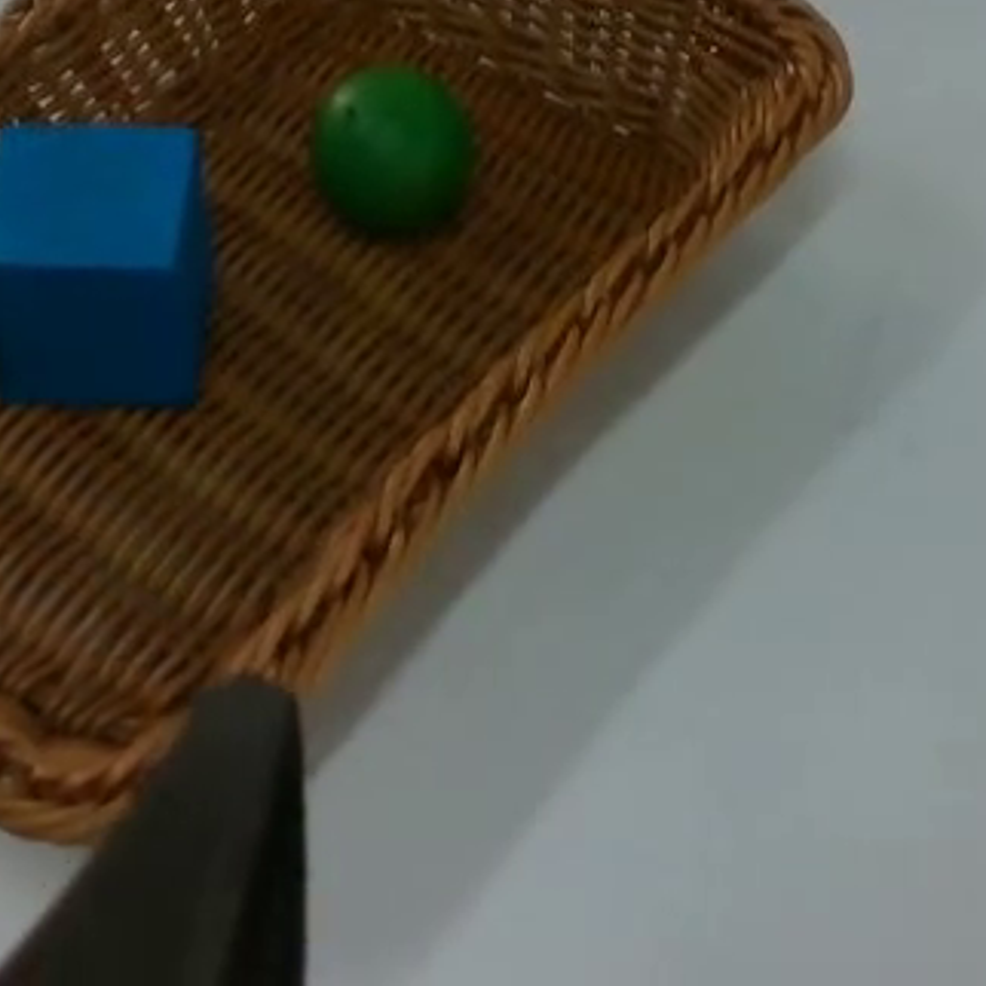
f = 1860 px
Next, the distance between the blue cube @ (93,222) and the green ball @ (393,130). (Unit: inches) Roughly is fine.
About 3 inches.

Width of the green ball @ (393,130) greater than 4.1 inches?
No.

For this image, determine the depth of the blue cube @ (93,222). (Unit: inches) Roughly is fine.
About 17 inches.

